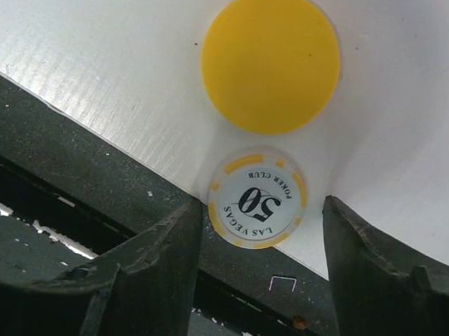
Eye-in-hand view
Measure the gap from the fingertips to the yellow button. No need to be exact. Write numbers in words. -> Six centimetres.
